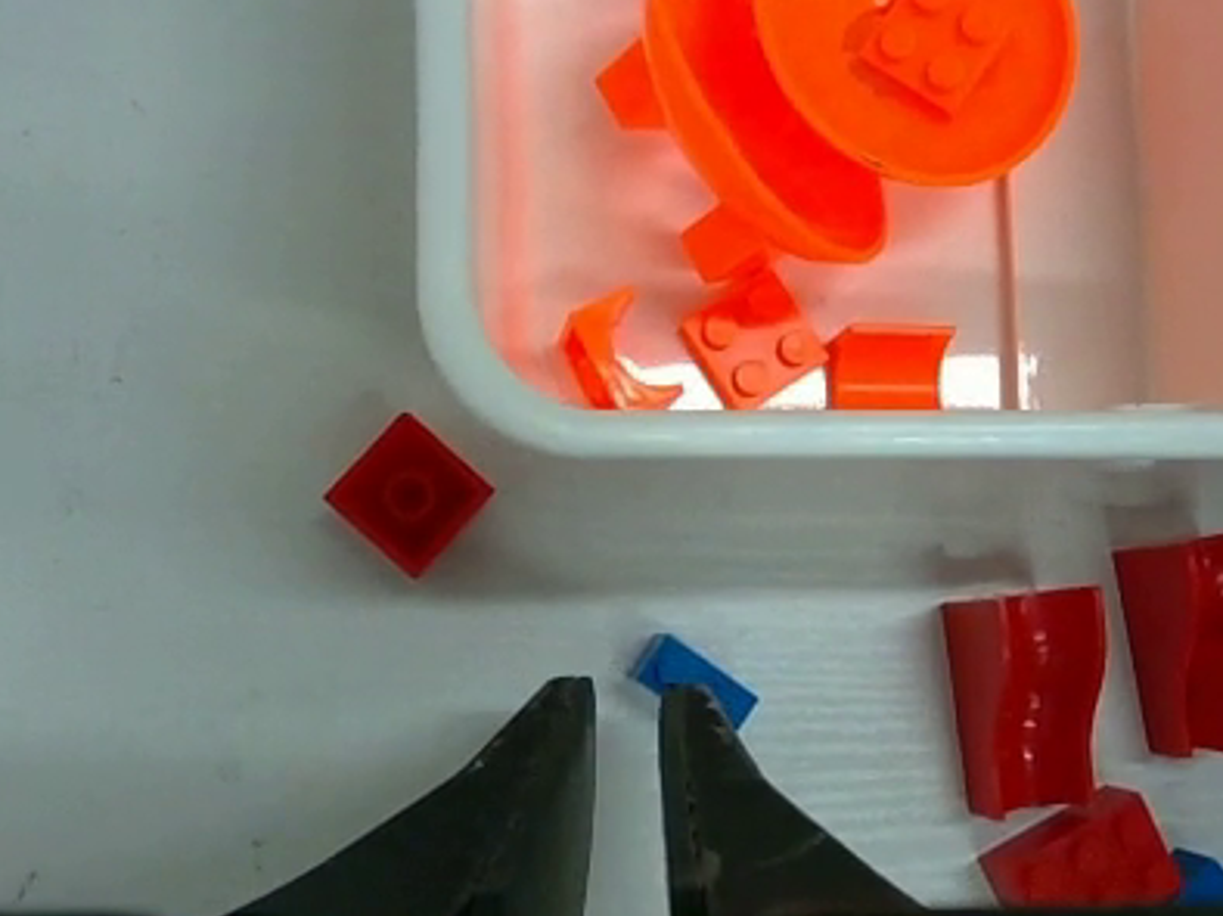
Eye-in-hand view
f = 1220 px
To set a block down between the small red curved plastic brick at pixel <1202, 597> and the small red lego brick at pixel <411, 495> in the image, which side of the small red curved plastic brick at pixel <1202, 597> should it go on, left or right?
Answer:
left
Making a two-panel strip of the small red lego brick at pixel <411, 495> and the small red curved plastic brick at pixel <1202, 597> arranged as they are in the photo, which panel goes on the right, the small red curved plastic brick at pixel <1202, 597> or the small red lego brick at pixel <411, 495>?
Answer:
the small red curved plastic brick
